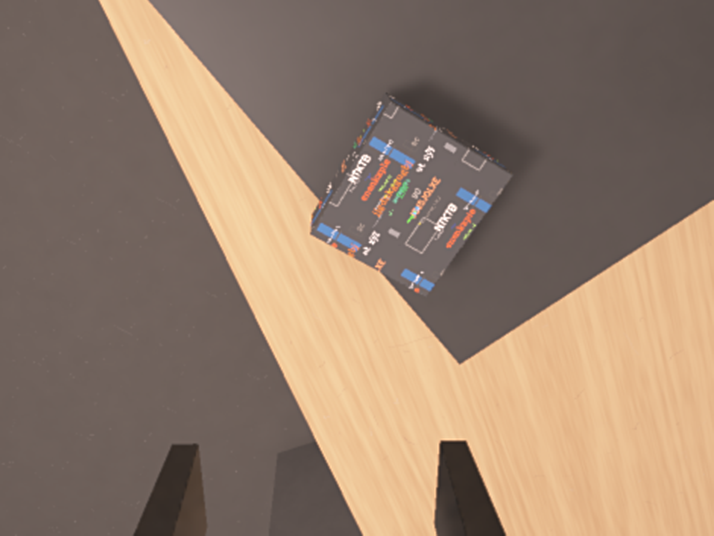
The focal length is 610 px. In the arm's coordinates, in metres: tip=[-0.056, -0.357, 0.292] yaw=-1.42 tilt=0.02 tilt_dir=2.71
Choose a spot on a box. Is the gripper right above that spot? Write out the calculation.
Box: pixel (407, 196)
Going straight down, the gripper lands at: (324, 162)
Gap right in the image ≈ 0.050 m
Gap up in the image ≈ -0.011 m
Image right, in the arm's axes = (cos(yaw), sin(yaw)) = (cos(-1.42), sin(-1.42)) = (0.150, -0.989)
Image up, in the arm's axes = (-sin(yaw), cos(yaw)) = (0.989, 0.150)
Move = gap right × image right + gap up × image up = 0.050 × (0.150, -0.989) + (-0.011) × (0.989, 0.150) = (-0.003, -0.051) m
Goal = tip + move = (-0.056, -0.357) + (-0.003, -0.051) = (-0.059, -0.408) m
Distance to move = √((-0.003)² + (-0.051)²) = 0.051 m
Lined up (within 0.02 m)? 0.051 ≥ 0.02, so no
